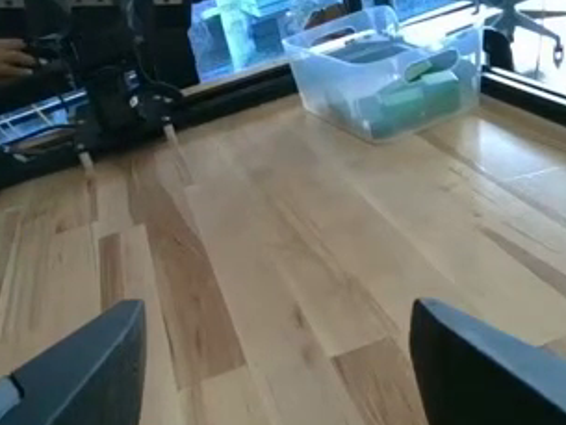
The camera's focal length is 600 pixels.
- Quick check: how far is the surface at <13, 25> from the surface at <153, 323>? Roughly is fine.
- 32 cm
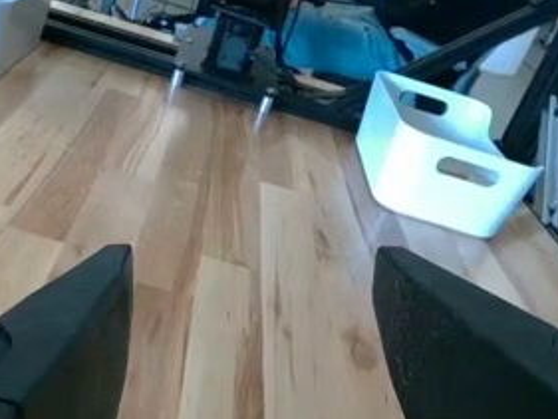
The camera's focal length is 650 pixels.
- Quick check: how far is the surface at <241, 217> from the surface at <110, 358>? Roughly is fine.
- 43 cm
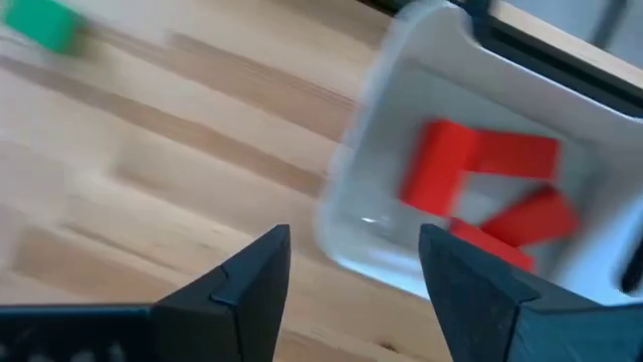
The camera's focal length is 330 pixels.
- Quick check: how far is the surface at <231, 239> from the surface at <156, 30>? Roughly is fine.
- 16 cm
